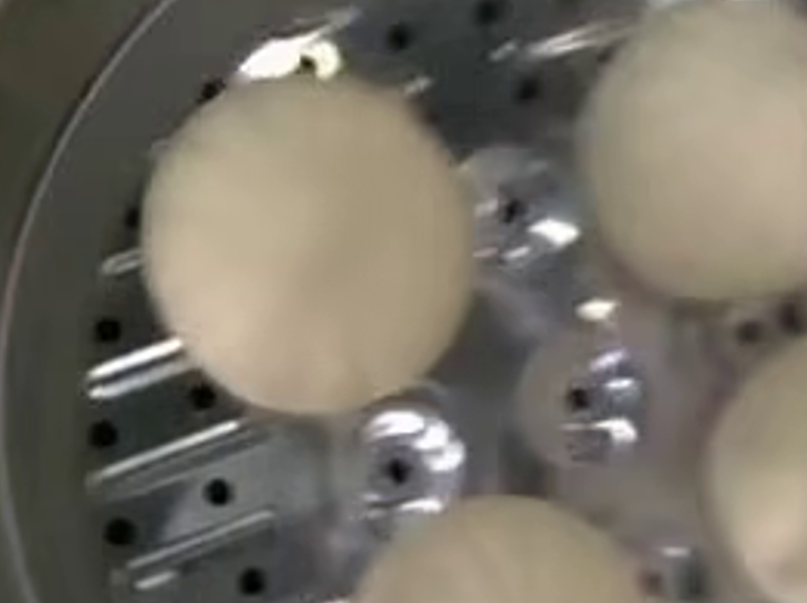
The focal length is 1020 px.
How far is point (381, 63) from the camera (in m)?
0.259
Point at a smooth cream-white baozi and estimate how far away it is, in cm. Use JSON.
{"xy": [307, 205], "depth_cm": 20.4}
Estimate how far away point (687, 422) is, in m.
0.267
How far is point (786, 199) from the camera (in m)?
0.234
